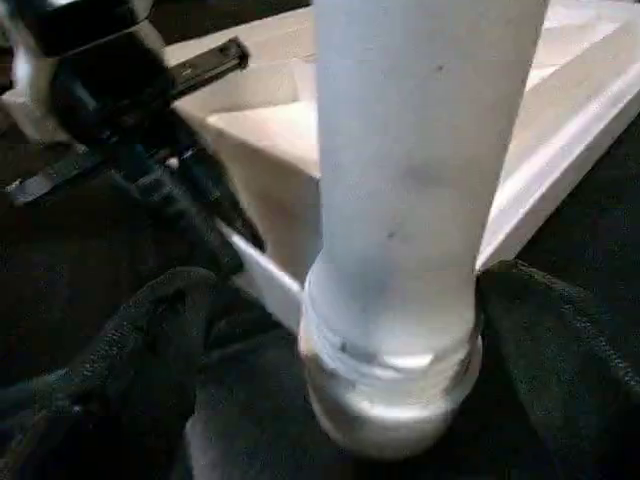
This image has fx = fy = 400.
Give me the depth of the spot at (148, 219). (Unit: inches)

9.4 in

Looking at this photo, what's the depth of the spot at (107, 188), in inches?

10.4 in

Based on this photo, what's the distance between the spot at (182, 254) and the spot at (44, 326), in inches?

2.8 in

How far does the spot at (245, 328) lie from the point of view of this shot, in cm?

17.7 cm

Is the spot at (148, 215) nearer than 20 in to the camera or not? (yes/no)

Yes

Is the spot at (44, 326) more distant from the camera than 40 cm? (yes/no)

No

